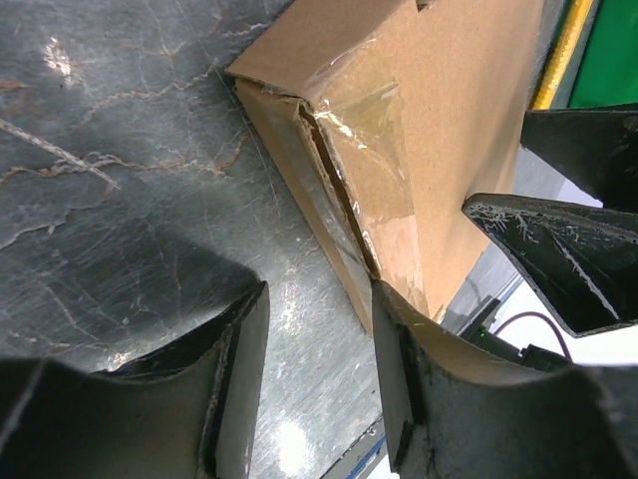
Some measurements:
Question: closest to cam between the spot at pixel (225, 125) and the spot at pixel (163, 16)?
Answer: The spot at pixel (163, 16)

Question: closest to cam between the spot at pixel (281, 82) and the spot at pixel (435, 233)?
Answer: The spot at pixel (281, 82)

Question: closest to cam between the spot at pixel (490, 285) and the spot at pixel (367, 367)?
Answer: The spot at pixel (367, 367)

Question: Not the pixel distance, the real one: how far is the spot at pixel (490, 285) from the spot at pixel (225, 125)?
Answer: 0.505 meters

